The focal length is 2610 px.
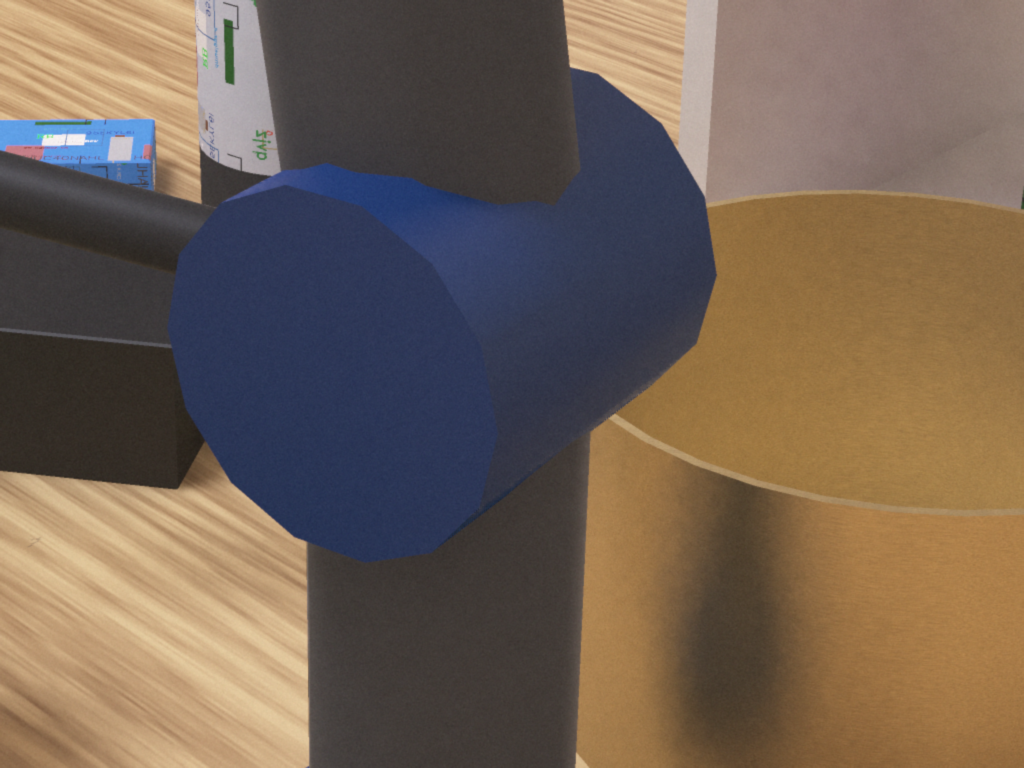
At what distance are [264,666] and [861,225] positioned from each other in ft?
0.753

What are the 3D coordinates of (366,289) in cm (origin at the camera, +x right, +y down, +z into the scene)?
(-2.9, -1.9, 52.1)

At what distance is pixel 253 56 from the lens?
38.58 inches

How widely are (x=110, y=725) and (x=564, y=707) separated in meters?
0.193

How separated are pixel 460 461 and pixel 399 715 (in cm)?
8.5

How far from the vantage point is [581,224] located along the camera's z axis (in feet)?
1.787

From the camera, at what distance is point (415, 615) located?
571mm

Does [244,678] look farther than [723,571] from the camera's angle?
Yes

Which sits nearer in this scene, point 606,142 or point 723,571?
point 606,142

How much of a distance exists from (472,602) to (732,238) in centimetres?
26.6

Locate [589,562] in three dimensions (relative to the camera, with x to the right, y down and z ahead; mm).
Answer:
(21, 48, 704)

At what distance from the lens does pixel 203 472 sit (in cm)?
87.7

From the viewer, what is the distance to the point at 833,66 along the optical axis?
101.6cm

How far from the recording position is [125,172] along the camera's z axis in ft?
3.472

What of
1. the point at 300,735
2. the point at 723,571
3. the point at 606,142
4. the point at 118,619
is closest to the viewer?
the point at 606,142

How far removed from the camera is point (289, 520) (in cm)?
55.8

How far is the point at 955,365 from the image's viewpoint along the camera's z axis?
829 mm

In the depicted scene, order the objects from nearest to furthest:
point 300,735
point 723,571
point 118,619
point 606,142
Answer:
point 606,142 < point 723,571 < point 300,735 < point 118,619

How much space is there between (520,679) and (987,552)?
0.131m

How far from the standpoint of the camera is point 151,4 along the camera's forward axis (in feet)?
4.225

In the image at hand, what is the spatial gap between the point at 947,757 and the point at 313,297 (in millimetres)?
237

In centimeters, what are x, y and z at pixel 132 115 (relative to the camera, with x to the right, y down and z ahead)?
(-16.8, -11.9, 115.8)

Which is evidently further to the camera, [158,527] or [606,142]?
[158,527]
